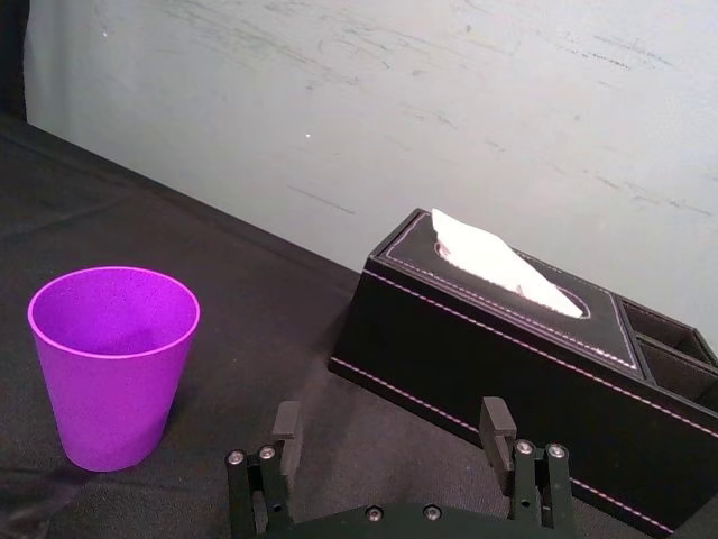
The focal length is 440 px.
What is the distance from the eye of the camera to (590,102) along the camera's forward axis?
54.0 cm

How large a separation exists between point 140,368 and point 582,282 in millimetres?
310

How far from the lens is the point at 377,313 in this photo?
0.282 m

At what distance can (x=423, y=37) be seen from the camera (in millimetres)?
579

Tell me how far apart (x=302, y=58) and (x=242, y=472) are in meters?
0.628

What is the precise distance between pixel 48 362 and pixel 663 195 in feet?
2.107

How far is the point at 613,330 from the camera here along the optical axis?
0.932 feet

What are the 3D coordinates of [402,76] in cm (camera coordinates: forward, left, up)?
(60.5, -5.3, 27.5)

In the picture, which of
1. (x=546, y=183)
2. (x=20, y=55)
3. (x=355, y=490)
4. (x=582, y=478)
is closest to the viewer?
(x=355, y=490)

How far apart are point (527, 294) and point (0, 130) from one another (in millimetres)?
558

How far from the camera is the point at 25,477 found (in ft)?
0.639

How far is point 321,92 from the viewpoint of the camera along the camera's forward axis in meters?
0.651

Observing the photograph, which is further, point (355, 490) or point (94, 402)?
point (355, 490)

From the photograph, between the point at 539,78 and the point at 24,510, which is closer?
the point at 24,510

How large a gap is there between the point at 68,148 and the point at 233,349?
0.356 meters

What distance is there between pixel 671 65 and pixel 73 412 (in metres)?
0.644

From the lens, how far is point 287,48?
25.37 inches

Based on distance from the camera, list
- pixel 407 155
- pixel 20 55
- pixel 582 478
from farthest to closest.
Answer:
pixel 20 55 → pixel 407 155 → pixel 582 478

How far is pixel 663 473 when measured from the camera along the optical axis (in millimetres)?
254

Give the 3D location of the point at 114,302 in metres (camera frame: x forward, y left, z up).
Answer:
(0.217, 0.123, -0.013)

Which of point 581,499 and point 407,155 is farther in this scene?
point 407,155

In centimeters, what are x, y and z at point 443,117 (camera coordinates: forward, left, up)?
(60.6, -11.0, 21.9)

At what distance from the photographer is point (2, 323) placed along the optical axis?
26.2 cm
